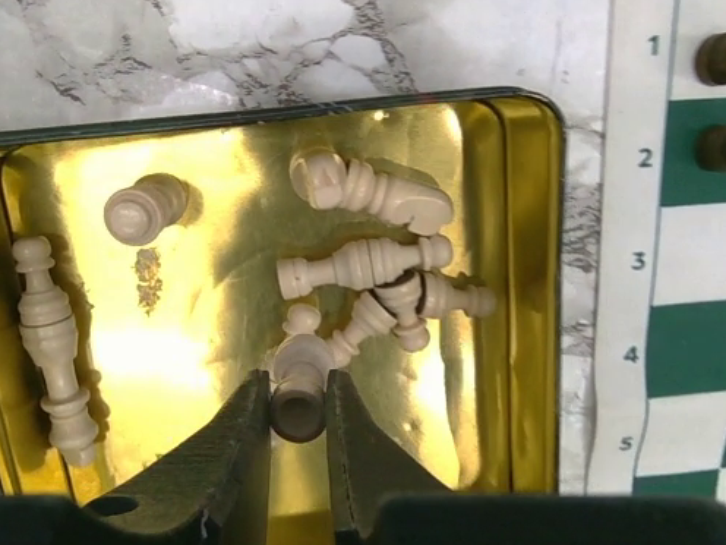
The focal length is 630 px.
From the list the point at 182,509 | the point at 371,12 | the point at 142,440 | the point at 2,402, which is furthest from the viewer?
the point at 142,440

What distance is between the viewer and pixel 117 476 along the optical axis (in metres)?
0.231

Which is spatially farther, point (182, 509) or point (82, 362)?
point (82, 362)

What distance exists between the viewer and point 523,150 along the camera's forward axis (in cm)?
20.1

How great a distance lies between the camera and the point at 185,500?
0.072 meters

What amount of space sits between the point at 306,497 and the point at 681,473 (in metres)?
0.154

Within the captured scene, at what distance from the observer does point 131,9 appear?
20.0 centimetres

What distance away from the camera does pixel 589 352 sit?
0.246 m

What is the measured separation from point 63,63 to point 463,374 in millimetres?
174

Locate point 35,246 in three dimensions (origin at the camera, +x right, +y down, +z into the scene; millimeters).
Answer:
(-104, -8, 196)

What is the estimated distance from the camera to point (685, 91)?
227 mm

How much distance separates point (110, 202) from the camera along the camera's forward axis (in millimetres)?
166

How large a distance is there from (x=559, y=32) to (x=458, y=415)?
140 mm

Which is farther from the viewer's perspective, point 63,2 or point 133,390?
point 133,390

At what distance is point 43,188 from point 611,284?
203 mm

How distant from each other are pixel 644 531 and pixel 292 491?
22.5 cm

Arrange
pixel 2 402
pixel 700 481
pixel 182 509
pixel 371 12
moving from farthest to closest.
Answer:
pixel 700 481 > pixel 371 12 > pixel 2 402 > pixel 182 509

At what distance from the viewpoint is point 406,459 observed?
0.092m

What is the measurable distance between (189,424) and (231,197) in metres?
0.086

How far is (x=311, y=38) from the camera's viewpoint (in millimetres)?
209

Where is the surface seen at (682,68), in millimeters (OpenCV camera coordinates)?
(109, -70, 225)

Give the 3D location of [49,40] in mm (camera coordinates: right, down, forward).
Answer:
(-100, -74, 199)
